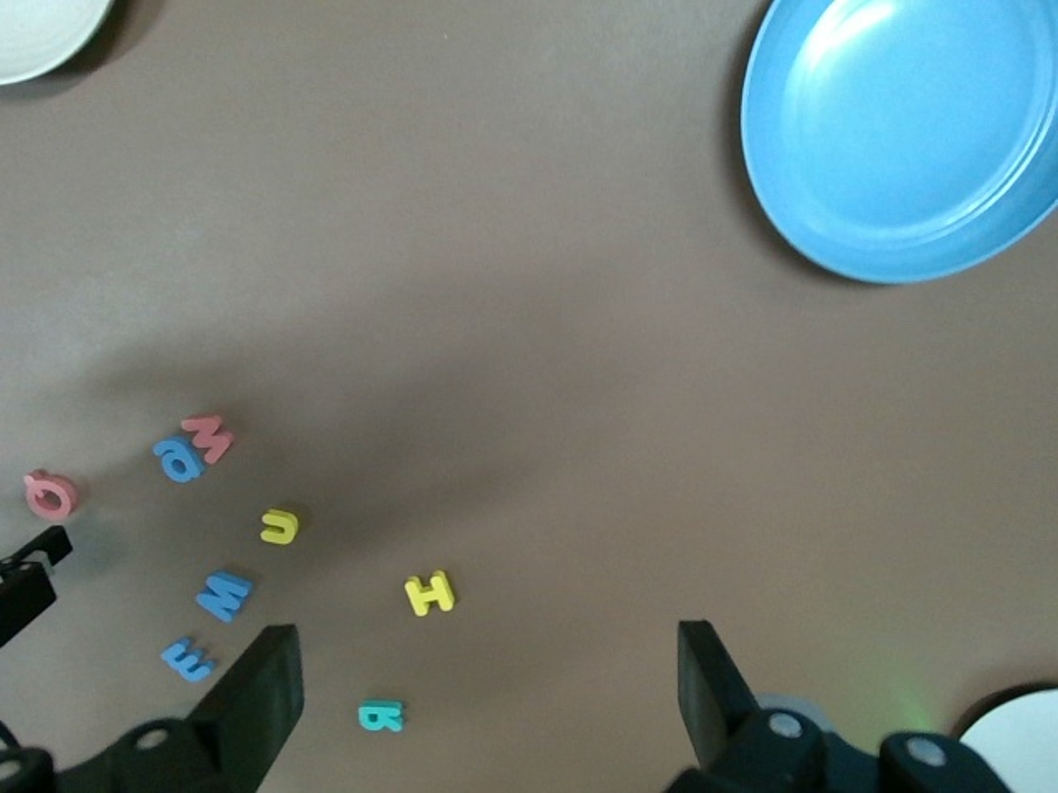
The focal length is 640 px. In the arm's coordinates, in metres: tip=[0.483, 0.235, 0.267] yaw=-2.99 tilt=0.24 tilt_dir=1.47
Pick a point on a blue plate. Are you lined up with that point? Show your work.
Blue plate: at (901, 136)
Spot straight below the gripper: (536, 349)
Offset right in the image ~ 0.212 m
Offset up in the image ~ 0.127 m
Image right, in the arm's axes = (cos(yaw), sin(yaw)) = (cos(-2.99), sin(-2.99)) = (-0.989, -0.151)
Image up, in the arm's axes = (-sin(yaw), cos(yaw)) = (0.151, -0.989)
Move = offset right * image right + offset up * image up = 0.212 * (-0.989, -0.151) + 0.127 * (0.151, -0.989) = (-0.190, -0.158) m
Goal = tip + move = (0.483, 0.235) + (-0.190, -0.158) = (0.293, 0.077) m
Distance to move = sqrt((-0.190)**2 + (-0.158)**2) = 0.247 m
Lined up (within 0.02 m)? 0.247 >= 0.02, so no
